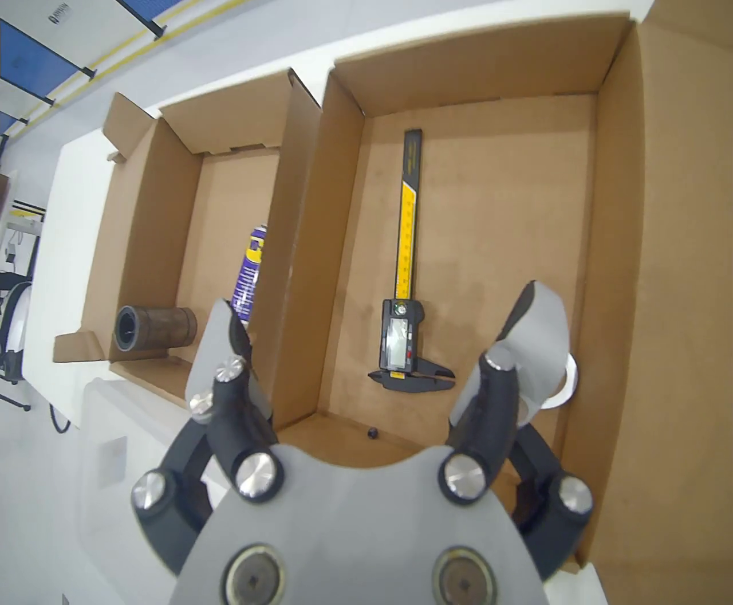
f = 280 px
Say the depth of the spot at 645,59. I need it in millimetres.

136 millimetres

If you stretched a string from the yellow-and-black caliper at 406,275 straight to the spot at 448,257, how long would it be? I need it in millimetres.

39 millimetres

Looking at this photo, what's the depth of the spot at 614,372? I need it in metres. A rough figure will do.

0.14 metres

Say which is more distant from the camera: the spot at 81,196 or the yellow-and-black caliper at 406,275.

the spot at 81,196

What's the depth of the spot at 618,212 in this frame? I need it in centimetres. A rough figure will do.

16 centimetres

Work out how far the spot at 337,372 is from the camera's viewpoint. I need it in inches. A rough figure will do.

10 inches

